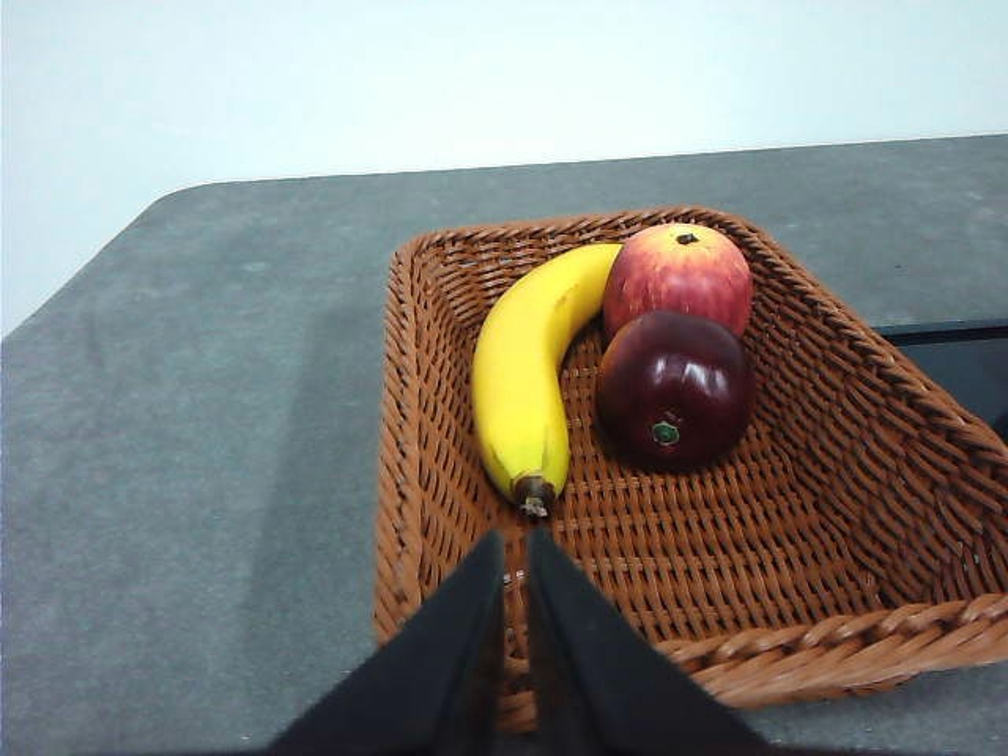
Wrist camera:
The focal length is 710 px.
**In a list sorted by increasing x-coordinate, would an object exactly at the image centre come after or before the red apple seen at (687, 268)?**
before

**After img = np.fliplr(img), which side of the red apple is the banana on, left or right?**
right

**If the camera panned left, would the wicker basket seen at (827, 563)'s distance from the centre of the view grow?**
yes

